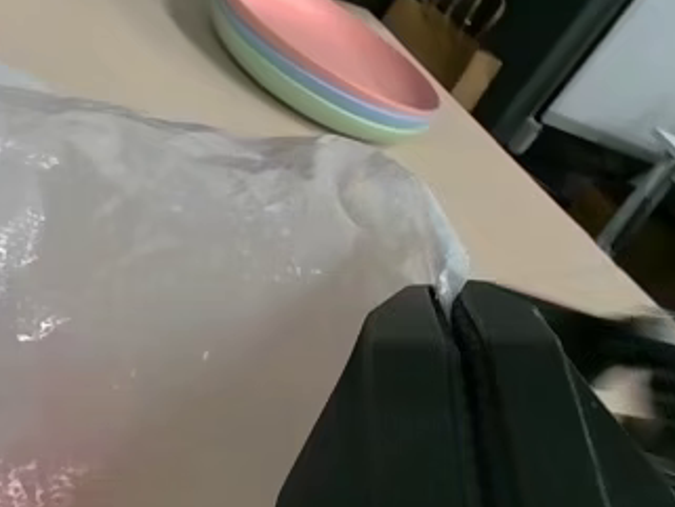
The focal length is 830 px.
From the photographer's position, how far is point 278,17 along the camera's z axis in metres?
0.632

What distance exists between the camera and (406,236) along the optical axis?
11.0 cm

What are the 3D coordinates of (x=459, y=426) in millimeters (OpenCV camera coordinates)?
(10, 14, 67)

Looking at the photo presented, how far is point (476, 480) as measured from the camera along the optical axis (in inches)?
2.48

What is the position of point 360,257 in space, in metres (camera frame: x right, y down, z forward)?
(0.003, 0.001, 0.118)

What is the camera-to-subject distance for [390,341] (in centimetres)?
7.5

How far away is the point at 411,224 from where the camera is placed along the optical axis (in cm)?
11.0

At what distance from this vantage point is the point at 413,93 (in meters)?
0.654

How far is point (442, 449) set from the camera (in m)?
0.063

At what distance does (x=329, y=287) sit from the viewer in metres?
0.116

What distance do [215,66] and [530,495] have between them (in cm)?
52.7

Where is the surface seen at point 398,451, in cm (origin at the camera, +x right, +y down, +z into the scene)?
(0.5, 1.5, 6.3)

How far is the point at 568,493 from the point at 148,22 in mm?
544

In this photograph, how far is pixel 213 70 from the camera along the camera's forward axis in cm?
55.4
